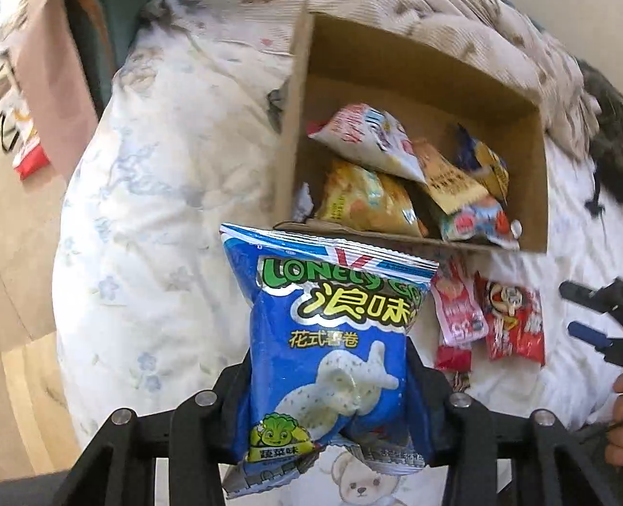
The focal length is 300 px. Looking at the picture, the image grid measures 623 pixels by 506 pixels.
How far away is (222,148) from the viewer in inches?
12.16

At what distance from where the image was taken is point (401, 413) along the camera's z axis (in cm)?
8.1

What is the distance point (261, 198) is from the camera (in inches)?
11.31

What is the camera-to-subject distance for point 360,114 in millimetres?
239

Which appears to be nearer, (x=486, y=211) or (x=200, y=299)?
(x=200, y=299)

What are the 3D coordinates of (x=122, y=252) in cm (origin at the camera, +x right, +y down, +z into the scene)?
(-17.6, -0.2, 23.6)

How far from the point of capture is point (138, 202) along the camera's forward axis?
0.256 metres

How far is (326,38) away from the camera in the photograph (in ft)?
0.721

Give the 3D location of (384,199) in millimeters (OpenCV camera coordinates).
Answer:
(63, -47, 249)

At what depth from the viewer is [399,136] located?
268 mm

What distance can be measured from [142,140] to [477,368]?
45.1 centimetres

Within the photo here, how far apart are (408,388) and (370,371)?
0.015 metres

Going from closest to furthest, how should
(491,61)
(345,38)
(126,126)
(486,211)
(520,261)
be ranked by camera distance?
(345,38), (486,211), (126,126), (520,261), (491,61)

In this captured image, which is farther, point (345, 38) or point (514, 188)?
point (514, 188)

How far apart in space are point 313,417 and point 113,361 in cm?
21.0

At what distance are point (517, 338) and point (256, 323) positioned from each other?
0.294 metres

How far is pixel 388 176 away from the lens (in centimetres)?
27.3

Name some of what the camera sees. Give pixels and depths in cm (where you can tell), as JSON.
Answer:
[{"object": "bed", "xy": [146, 227], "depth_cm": 24.8}, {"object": "red snack bag", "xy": [515, 324], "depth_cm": 25.3}, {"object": "pink sachet", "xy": [458, 309], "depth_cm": 26.4}, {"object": "blue snack bag", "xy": [330, 358], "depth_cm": 8.1}, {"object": "cardboard box", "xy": [426, 243]}]
